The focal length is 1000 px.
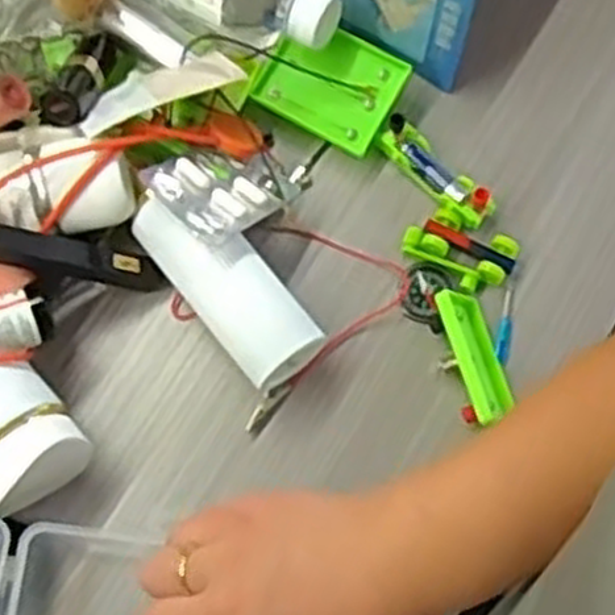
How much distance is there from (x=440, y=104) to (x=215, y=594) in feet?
1.06

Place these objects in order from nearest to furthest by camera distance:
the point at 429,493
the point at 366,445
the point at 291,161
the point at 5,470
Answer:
the point at 429,493 → the point at 5,470 → the point at 366,445 → the point at 291,161

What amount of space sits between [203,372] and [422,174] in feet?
0.55

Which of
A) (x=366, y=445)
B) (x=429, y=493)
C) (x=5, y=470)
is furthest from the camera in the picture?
(x=366, y=445)

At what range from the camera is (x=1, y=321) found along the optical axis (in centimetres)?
48.4

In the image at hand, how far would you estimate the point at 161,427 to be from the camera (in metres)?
0.53

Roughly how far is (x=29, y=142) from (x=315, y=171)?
15.9 centimetres

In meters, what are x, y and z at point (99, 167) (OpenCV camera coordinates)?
(-0.104, -0.069, 0.509)

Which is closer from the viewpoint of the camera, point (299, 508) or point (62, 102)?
point (299, 508)

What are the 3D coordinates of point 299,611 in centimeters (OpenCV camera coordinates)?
(-0.3, 12.2, 39.6)

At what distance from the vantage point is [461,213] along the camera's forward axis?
1.836ft

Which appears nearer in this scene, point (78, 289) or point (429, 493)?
point (429, 493)

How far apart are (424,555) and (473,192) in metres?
0.24

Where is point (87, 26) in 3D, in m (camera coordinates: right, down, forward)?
(-0.122, -0.155, 0.570)

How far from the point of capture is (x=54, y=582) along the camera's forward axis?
0.50 m

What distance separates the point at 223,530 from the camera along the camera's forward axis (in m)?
0.41

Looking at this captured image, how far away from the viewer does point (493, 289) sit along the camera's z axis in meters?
0.56

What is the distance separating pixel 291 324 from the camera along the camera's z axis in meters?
0.52

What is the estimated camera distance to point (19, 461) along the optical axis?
0.48 meters

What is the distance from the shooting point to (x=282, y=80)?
1.894 ft

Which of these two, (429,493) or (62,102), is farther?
(62,102)

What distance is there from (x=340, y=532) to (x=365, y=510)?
0.01 meters

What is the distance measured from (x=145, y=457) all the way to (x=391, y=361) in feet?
0.47
